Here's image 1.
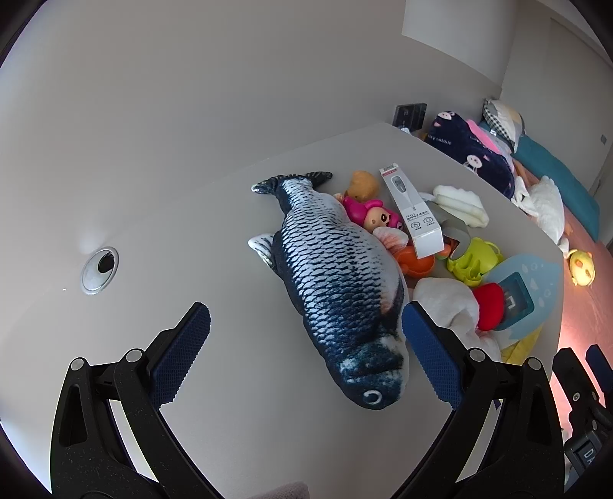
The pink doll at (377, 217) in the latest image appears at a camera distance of 21.1 centimeters.
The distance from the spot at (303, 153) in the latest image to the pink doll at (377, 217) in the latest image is 19.0 centimeters.
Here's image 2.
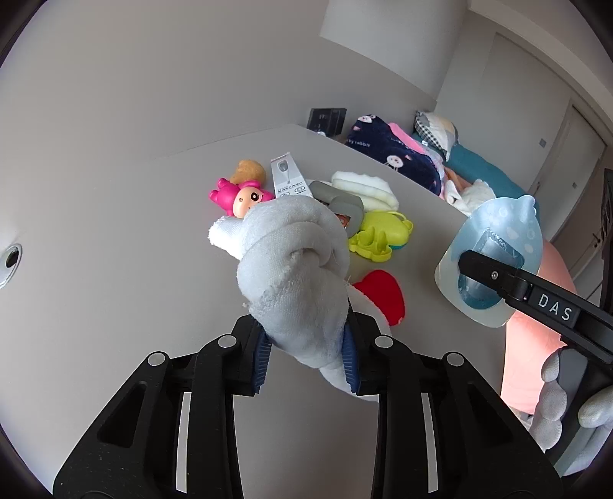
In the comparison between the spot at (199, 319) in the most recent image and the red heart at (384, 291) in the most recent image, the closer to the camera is the spot at (199, 319) in the most recent image.
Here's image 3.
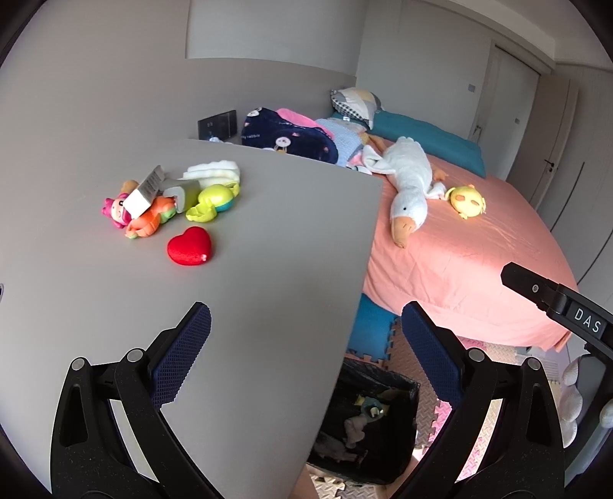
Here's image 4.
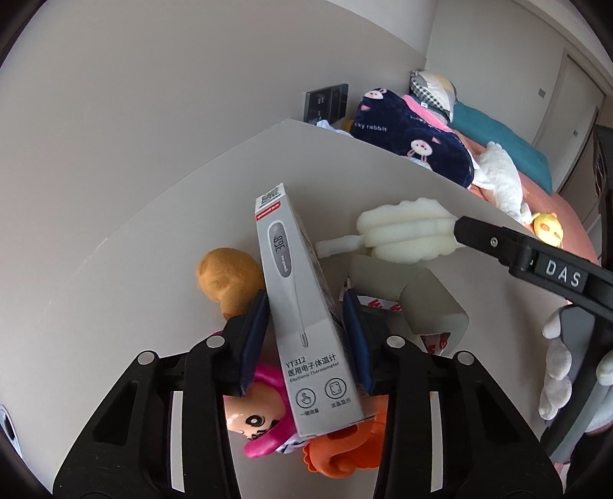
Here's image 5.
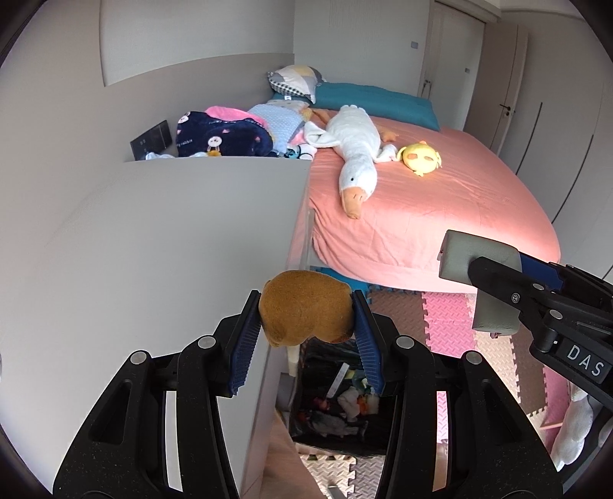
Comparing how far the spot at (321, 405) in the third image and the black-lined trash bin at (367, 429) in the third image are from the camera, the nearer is the spot at (321, 405) in the third image.
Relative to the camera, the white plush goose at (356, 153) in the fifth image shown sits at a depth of 88.2 centimeters.
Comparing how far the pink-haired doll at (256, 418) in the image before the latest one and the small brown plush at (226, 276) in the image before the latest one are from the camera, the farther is the small brown plush.
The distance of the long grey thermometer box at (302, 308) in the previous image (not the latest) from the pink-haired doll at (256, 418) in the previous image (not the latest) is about 5.4 centimeters.
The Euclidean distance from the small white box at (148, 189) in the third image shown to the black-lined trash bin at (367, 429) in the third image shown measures 90.8 centimeters.
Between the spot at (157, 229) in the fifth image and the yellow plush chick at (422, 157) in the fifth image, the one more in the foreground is the spot at (157, 229) in the fifth image.
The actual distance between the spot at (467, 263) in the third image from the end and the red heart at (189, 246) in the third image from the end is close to 90.5 centimeters.
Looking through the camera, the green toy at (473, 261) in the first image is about 20.3 centimeters away.
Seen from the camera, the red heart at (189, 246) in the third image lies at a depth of 20.8 centimeters.
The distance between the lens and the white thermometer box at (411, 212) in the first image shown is 19.8 centimeters.
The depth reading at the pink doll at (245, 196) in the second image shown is 19.0 centimeters.
